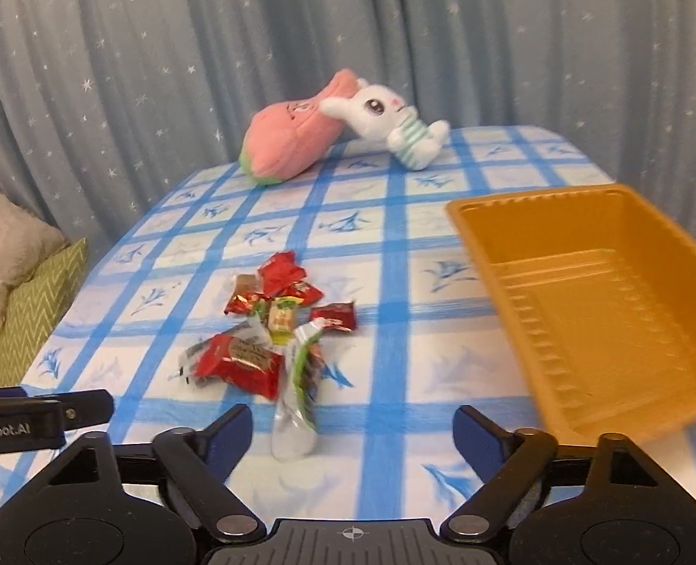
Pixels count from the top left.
Which of the orange plastic tray seen at [671, 374] and pixel [511, 164] is at the front, depth-wise? Use a full sentence. Answer: The nearer to the camera, of the orange plastic tray seen at [671, 374] and pixel [511, 164], is the orange plastic tray seen at [671, 374].
what depth is pixel [539, 184] at
Use a full sentence. Answer: Measured from the camera, pixel [539, 184] is 49.0 cm away.
distance from camera to pixel [59, 306]? Use a full sentence. Answer: Pixel [59, 306] appears at a camera distance of 77.0 cm.
From this vantage point, how far off is pixel [522, 178]? Use a full sentence. Answer: The estimated depth of pixel [522, 178] from the camera is 51.3 cm.
Need depth of pixel [527, 413] from the camera. Use a full sentence. Answer: The camera depth at pixel [527, 413] is 23.5 cm.
Give the depth of pixel [417, 71] relative to the camera. Use a full sentence. Answer: From the lens, pixel [417, 71] is about 72.6 cm away.
camera to pixel [65, 275] distance pls
Use a full sentence. Answer: In this image, the depth of pixel [65, 275] is roughly 79.7 cm.
